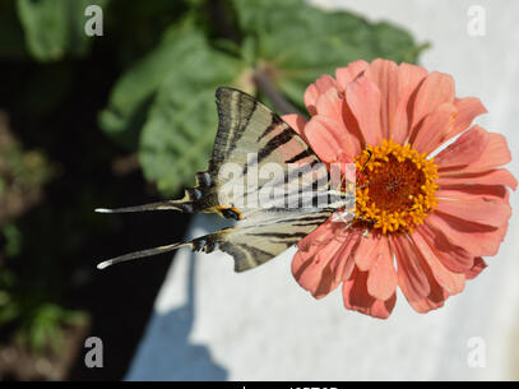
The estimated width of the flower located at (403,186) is 1.6 inches.
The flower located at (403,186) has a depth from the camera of 5.9 inches.
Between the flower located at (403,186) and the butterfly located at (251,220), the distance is 1.1 inches.
